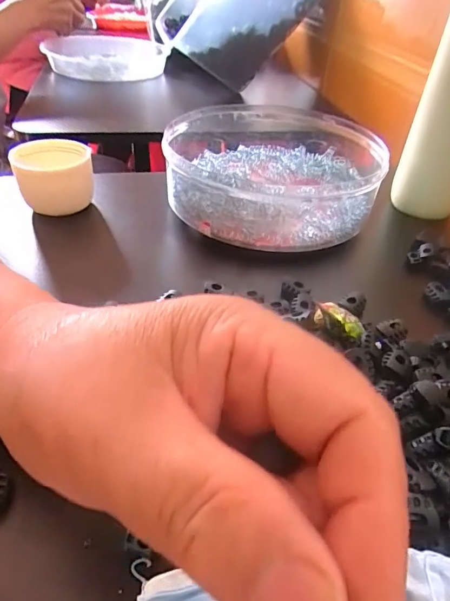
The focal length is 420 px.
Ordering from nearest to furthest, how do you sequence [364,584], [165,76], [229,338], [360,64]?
[364,584], [229,338], [360,64], [165,76]

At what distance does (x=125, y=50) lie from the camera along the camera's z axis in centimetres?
82.8

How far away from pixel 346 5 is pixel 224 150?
30.8 cm

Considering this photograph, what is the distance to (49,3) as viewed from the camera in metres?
0.748

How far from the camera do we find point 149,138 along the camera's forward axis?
1.840 feet

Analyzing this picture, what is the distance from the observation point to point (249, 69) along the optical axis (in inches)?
24.71

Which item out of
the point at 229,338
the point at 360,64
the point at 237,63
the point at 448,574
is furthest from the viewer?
the point at 237,63

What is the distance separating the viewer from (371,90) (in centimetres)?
63.4

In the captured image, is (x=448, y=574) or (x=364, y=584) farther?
(x=448, y=574)

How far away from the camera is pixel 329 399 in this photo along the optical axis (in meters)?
0.086

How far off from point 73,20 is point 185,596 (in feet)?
2.916

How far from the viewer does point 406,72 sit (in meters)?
0.607

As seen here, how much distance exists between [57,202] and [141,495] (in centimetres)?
33.7

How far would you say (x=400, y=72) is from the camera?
60.3 centimetres

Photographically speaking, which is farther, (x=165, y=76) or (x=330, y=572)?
(x=165, y=76)

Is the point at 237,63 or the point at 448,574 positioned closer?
the point at 448,574

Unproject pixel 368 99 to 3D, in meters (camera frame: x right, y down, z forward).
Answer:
(0.225, -0.315, 0.661)

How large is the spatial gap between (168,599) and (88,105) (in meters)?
0.813

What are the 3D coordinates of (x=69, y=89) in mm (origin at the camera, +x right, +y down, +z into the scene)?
(-292, -397, 792)

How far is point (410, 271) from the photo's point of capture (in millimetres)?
343

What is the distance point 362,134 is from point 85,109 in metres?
0.585

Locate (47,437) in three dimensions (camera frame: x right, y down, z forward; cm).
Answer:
(-3.9, 3.0, 9.3)

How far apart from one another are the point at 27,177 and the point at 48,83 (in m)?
0.597
